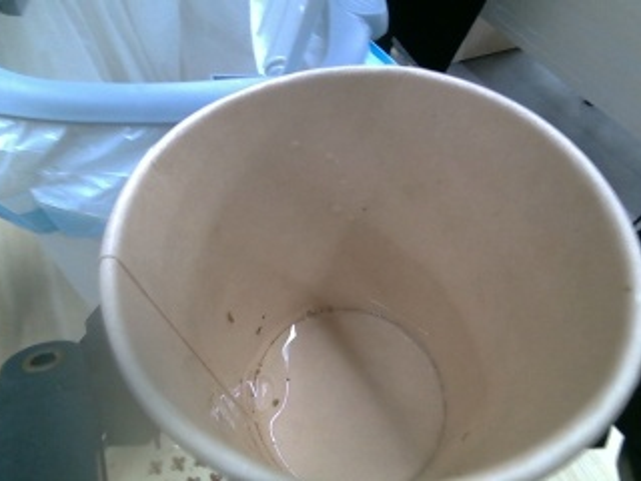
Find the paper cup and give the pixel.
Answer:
(375,279)

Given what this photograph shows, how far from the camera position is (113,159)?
0.541 feet

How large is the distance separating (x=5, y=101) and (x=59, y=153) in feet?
0.079

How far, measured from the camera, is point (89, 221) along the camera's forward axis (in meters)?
0.186

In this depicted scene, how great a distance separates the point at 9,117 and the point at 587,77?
1.642m

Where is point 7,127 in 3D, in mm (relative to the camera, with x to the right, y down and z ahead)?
(-115, -42, 153)

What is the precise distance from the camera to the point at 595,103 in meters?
1.409

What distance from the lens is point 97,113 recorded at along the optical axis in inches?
6.05

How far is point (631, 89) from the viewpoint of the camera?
1304 millimetres

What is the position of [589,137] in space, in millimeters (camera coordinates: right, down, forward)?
(1029, -396, 1713)

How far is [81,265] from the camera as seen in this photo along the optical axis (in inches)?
10.19

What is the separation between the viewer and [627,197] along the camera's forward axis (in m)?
1.550

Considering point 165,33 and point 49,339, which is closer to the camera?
point 165,33

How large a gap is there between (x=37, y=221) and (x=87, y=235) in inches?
0.87

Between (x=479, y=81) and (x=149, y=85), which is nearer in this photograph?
(x=149, y=85)

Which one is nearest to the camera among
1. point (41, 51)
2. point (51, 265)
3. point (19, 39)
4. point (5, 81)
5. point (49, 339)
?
point (5, 81)

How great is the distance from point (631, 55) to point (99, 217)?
1554mm

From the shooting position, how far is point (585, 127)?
174.7cm
